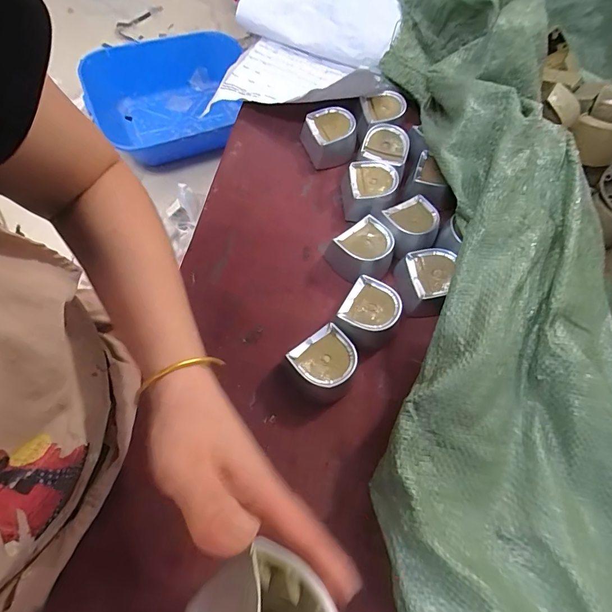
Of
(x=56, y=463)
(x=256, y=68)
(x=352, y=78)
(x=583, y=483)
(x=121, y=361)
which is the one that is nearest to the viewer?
(x=56, y=463)

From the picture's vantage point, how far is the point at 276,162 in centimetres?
49.7

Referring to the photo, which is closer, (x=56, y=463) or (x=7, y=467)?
(x=7, y=467)

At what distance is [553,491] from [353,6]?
0.669 metres

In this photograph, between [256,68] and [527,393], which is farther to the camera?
[256,68]

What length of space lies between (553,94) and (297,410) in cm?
49.9

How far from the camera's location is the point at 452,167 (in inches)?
15.04

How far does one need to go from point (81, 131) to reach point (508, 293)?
0.352 metres

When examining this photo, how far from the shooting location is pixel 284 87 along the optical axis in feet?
1.818

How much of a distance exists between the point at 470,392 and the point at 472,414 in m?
0.019

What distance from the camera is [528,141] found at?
1.121 ft

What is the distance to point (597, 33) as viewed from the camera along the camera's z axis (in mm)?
585

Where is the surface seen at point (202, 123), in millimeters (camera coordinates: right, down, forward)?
(-391, -691, 1414)

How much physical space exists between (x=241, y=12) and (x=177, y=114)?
955 millimetres

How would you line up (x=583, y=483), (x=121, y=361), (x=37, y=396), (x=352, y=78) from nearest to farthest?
1. (x=37, y=396)
2. (x=583, y=483)
3. (x=121, y=361)
4. (x=352, y=78)

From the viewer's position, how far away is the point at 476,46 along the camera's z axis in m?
0.410

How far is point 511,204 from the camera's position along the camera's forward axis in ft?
1.105

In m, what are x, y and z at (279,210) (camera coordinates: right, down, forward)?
(-0.032, -0.118, 0.460)

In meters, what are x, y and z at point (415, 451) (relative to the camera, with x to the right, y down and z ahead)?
(0.086, 0.114, 0.294)

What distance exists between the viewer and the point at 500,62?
0.403 meters

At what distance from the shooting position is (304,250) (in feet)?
1.442

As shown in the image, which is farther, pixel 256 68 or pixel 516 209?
pixel 256 68

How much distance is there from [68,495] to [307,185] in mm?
400
